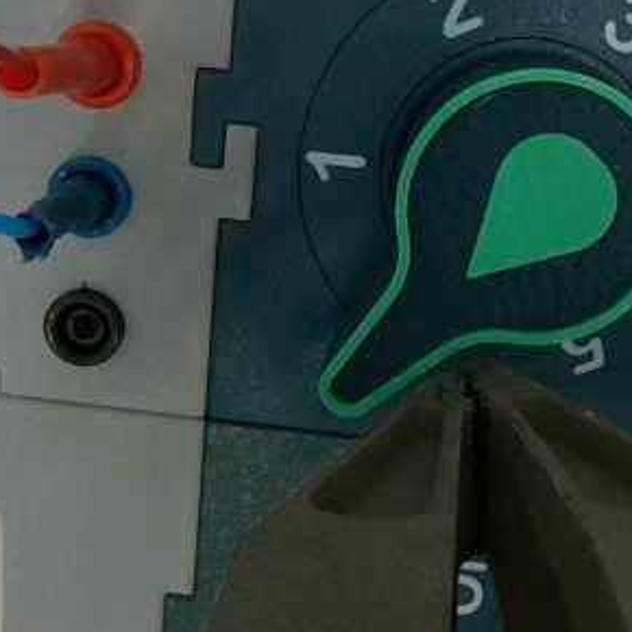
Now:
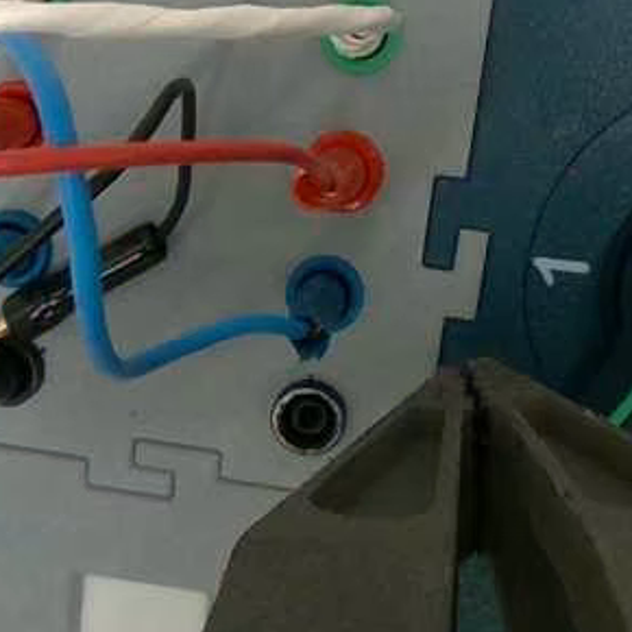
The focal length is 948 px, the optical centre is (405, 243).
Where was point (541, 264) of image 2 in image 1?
[314, 159]
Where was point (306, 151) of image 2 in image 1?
[53, 43]
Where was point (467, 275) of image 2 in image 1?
[238, 173]
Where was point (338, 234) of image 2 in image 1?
[98, 133]
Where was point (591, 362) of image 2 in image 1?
[372, 261]
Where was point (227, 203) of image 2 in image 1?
out of view
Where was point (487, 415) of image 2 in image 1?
on the gripper
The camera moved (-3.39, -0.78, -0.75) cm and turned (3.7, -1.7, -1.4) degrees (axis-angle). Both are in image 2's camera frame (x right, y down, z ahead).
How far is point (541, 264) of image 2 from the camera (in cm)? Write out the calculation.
Same point in image 1: (314, 159)
Lens distortion: small
Without the rotation = (314, 159) rotated by (-3.7, 1.7, 1.4) degrees = (344, 219)
Parallax in x = 344 - 541 = -197 px
Pixels from centre = 344 - 405 = -61 px
Depth = (focal length · move right - pixels from centre · move ahead) / parallax = (948 · (-3.39) - (-61) · (-0.75)) / (-197) = (-3213.72 - 45.75) / (-197) = -3259.47 / (-197) = 16.5 cm
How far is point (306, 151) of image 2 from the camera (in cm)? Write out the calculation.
Same point in image 1: (53, 43)
Lens distortion: small
Without the rotation = (53, 43) rotated by (-3.7, 1.7, 1.4) degrees = (93, 100)
Parallax in x = 93 - 306 = -213 px
Pixels from centre = 93 - 405 = -312 px
Depth = (focal length · move right - pixels from centre · move ahead) / parallax = (948 · (-3.39) - (-312) · (-0.75)) / (-213) = (-3213.72 - 234) / (-213) = -3447.72 / (-213) = 16.2 cm
